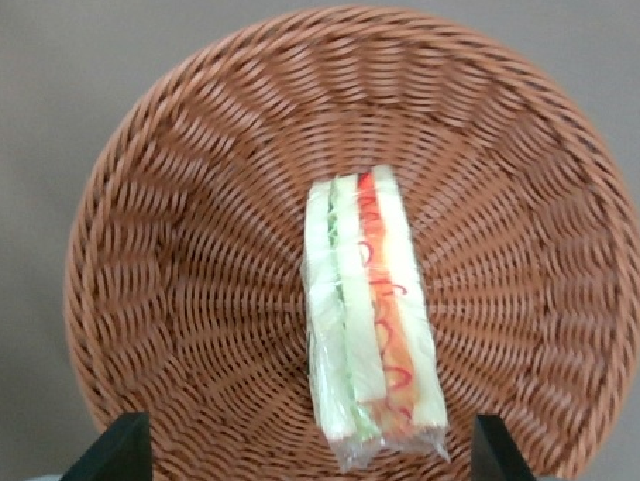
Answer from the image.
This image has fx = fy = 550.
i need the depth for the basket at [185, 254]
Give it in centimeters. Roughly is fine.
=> 32 cm.
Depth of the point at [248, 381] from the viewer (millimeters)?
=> 319 mm.
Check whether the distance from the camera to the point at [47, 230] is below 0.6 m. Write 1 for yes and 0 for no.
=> 1
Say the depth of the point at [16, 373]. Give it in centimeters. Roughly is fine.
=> 35 cm.
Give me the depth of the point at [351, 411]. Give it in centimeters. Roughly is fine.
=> 21 cm.
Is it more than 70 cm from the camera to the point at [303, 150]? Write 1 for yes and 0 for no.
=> 0
